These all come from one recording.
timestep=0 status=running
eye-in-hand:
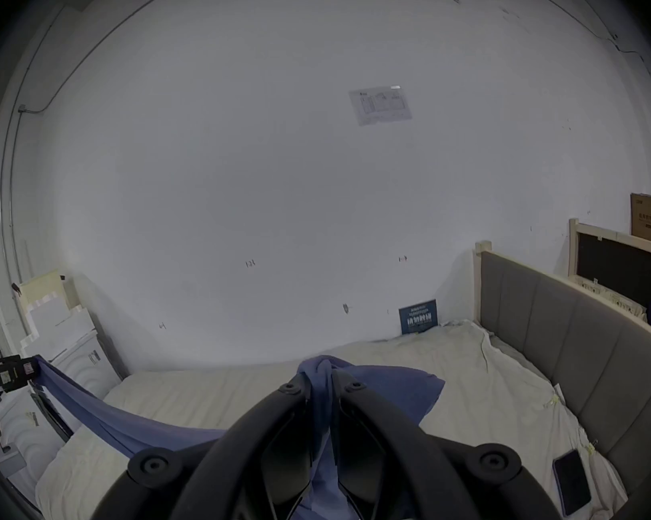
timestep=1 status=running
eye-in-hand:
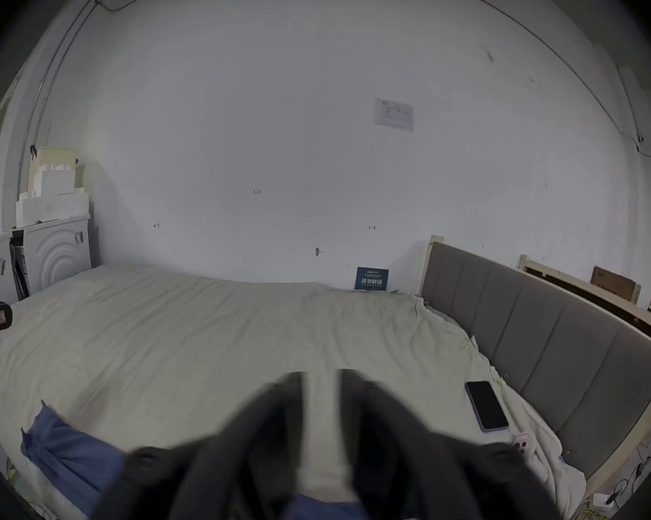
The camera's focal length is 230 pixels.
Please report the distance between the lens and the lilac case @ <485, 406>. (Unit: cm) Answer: 37.8 cm
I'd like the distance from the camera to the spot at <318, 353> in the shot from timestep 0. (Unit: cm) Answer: 98.2 cm
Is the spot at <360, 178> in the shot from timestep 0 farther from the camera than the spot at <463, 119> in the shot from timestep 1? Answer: no
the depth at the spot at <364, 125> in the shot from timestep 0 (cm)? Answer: 78.4 cm
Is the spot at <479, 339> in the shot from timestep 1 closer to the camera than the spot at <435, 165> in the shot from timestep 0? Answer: yes
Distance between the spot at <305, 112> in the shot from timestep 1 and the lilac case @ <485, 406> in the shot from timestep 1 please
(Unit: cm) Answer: 137.7 cm
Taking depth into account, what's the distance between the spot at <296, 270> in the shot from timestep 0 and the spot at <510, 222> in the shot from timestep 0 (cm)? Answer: 102.1 cm
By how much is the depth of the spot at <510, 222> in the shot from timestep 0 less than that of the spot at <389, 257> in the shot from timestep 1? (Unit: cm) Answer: 37.3 cm
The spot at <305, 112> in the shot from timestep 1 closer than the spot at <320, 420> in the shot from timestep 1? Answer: no
